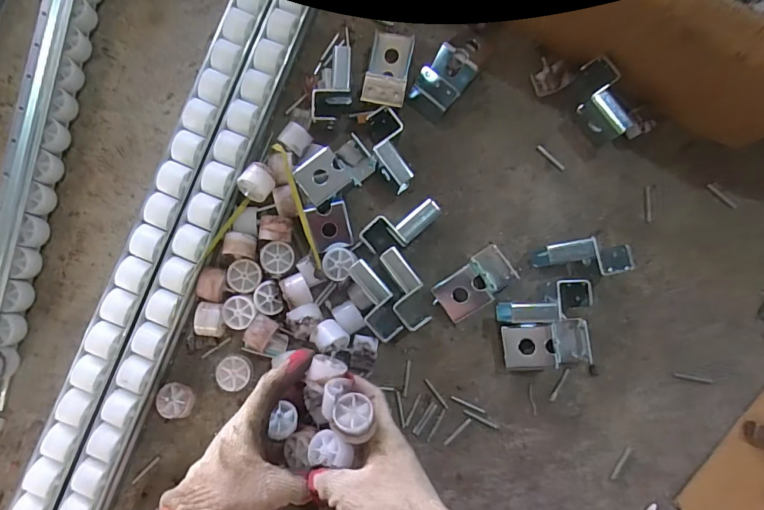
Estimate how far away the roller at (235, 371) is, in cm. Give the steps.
Endpoints: (214, 373), (252, 373)
Real size ≈ 4.0 cm
Apparent size = 252 - 214 = 38 px
Focal length ≈ 440 px
Depth = focal length · real size / apparent size = 440 · 4.0 / 38 = 46.3 cm
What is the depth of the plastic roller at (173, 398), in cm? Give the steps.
Endpoints: (155, 400), (195, 400)
Real size ≈ 4.2 cm
Apparent size = 195 - 155 = 40 px
Depth = focal length · real size / apparent size = 440 · 4.2 / 40 = 46.2 cm
